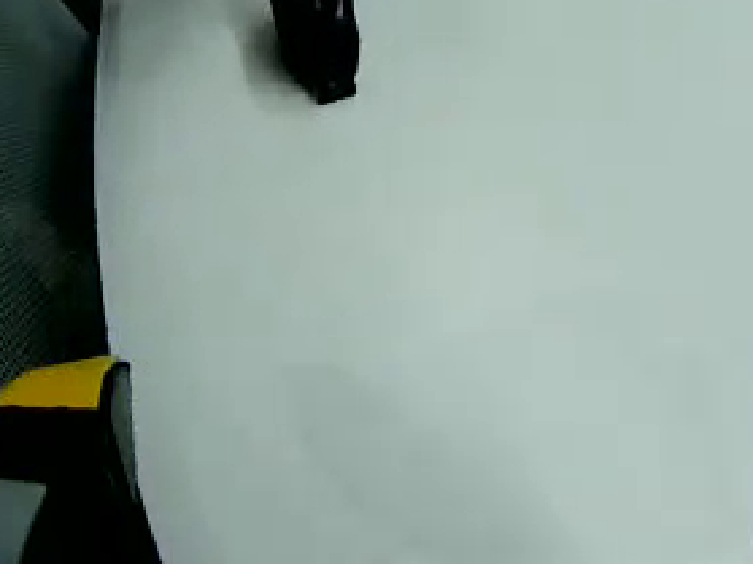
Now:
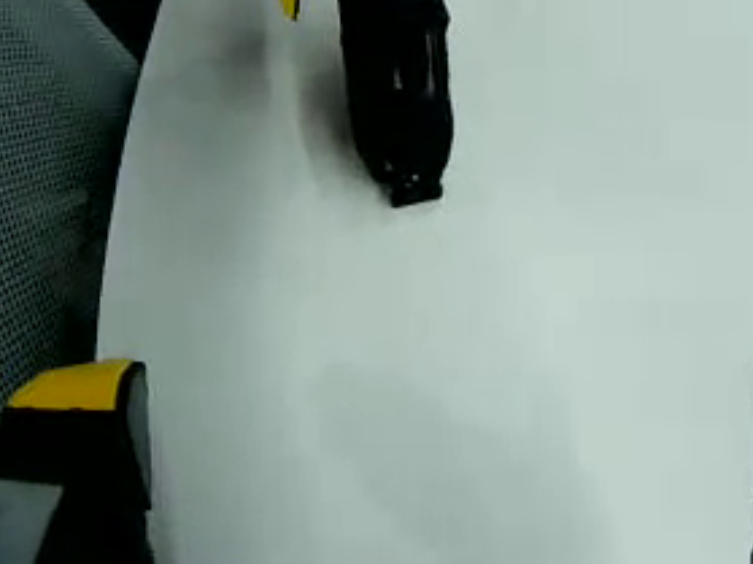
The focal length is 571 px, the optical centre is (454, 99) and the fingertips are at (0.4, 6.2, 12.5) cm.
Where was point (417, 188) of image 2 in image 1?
[336, 89]
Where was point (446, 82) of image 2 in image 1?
[351, 8]
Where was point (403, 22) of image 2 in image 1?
out of view
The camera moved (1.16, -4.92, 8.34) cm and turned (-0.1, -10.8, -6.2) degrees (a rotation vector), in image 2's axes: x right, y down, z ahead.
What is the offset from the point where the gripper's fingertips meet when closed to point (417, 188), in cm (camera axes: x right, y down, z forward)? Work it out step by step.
Same point in image 1: (336, 89)
Lens distortion: small
With the camera's turn undone = (336, 89) rotated by (0.1, 10.8, 6.2) degrees = (447, 82)
Parallax in y = 82 − 188 = -106 px
Pixels from centre = 82 − 99 = -17 px
Depth = (focal length × move down − pixels from centre × move ahead) / parallax = (571 × (-4.92) − (-17) × 8.34) / (-106) = (-2809.32 − (-141.78)) / (-106) = -2667.54 / (-106) = 25.2 cm
Right of the camera = (x − centre x) × depth / focal length = (417 − 454) × 25.2 / 571 = -1.6 cm
Down from the camera = (y − centre y) × depth / focal length = (188 − 99) × 25.2 / 571 = 3.9 cm
Offset = (right, down, depth) − fingertips = (-1.6, 3.9, 25.2) − (0.4, 6.2, 12.5) = (-2.0, -2.3, 12.7) cm
Between the fingers? no
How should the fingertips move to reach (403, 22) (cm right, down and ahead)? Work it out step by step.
Same point in image 1: out of view, so can't triangulate
Estimated depth ≈ 22.9 cm
Right of the camera = (x − centre x) × depth / focal length = (403 − 454) × 22.9 / 571 = -2.0 cm
Down from the camera = (y − centre y) × depth / focal length = (22 − 99) × 22.9 / 571 = -3.1 cm
Offset = (right, down, depth) − fingertips = (-2.0, -3.1, 22.9) − (0.4, 6.2, 12.5) = (-2.4, -9.3, 10.4) cm
Between the fingers? no
